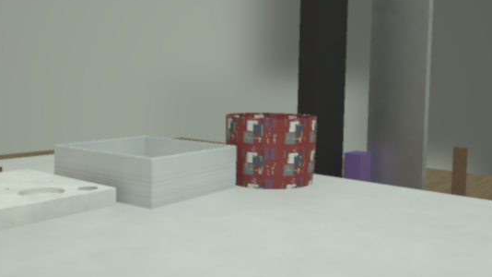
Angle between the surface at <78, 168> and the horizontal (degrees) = 90
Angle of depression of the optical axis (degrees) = 6
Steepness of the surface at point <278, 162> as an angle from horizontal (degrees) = 87
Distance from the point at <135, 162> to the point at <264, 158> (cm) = 21
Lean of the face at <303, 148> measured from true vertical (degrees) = 1
